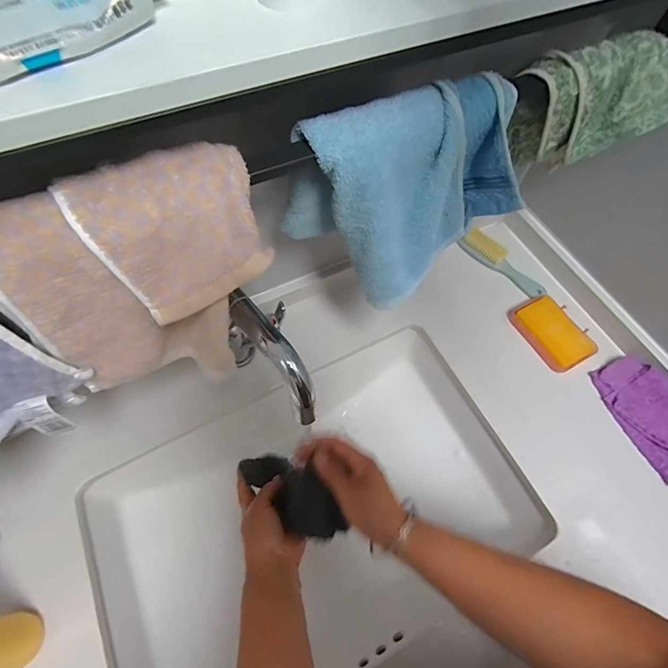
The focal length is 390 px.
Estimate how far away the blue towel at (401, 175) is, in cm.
35.7
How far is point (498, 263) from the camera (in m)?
0.636
